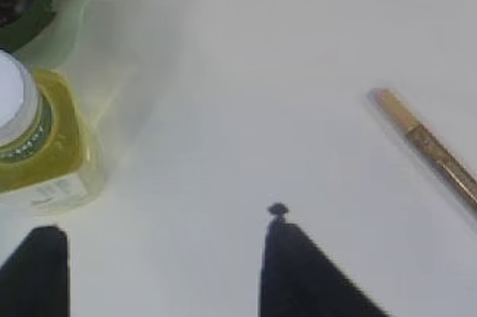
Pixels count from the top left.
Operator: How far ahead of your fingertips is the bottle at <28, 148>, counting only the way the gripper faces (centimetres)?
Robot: 19.6 centimetres.
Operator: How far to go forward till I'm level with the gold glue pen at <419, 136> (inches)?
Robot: 13.2 inches.
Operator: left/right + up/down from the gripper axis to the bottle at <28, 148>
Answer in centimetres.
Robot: 6.0 centimetres left, 7.2 centimetres down.
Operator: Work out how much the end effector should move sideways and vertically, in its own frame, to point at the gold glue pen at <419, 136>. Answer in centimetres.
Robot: 17.4 centimetres right, 13.1 centimetres down.
